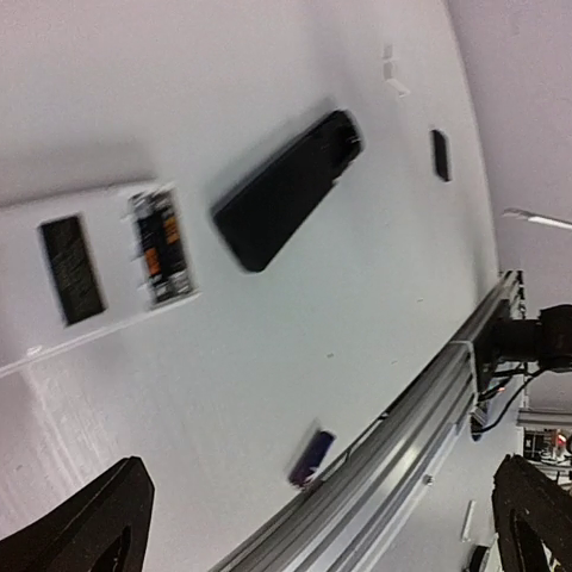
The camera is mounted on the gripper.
remaining stroke from the gripper tips to the black label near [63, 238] (centimetres):
5.5
up-down alignment to the black label, tool frame (centimetres; positive means up):
4.8
the black label offset from gripper (L/R) (centimetres; positive means right):
-9.1
